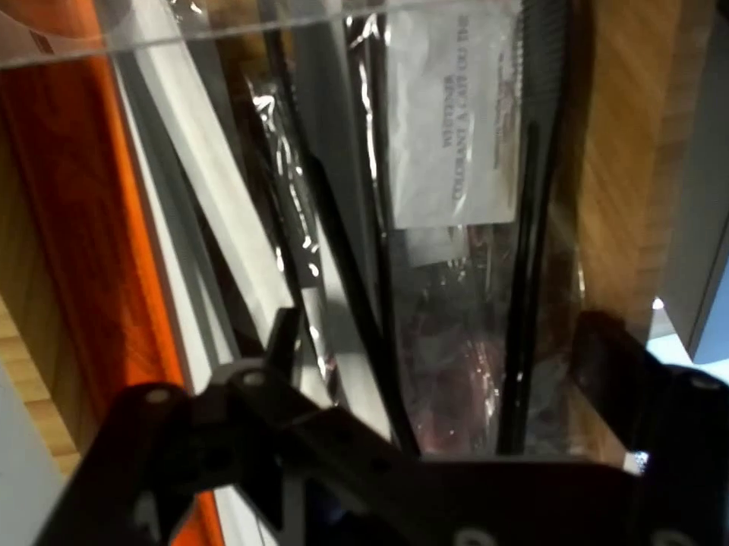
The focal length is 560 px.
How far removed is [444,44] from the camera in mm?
150

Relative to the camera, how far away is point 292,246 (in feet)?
0.539

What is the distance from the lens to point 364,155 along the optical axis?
0.518 feet

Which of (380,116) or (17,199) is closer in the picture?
(17,199)

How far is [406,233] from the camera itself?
0.545 ft

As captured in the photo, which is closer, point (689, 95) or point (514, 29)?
point (689, 95)

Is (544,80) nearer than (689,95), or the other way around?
(689,95)

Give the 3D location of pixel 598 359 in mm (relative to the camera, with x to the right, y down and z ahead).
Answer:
(61, 23, 150)

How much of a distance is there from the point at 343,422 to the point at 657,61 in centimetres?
10.2

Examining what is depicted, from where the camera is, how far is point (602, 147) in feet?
0.491

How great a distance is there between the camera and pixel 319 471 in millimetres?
87

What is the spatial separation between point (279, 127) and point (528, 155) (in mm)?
71

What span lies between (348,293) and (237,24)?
0.254 ft

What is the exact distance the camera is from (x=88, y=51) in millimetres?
125

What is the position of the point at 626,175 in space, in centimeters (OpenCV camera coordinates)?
(6.5, -2.4, 14.2)

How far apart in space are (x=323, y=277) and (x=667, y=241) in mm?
90

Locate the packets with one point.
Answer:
(454,114)

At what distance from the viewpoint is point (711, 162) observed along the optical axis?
7.66 inches
